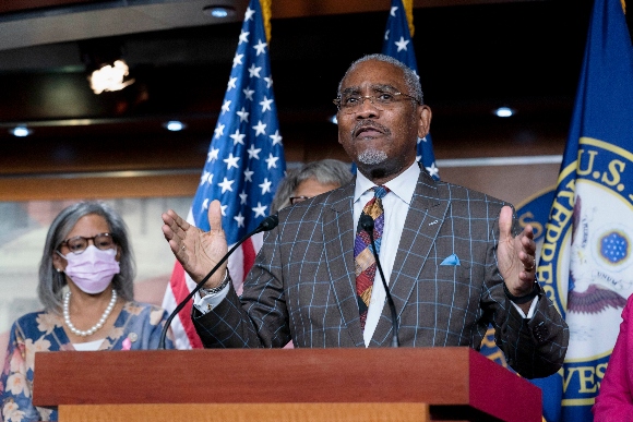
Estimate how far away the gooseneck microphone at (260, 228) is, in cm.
425.5
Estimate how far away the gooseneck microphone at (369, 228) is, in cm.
408.1
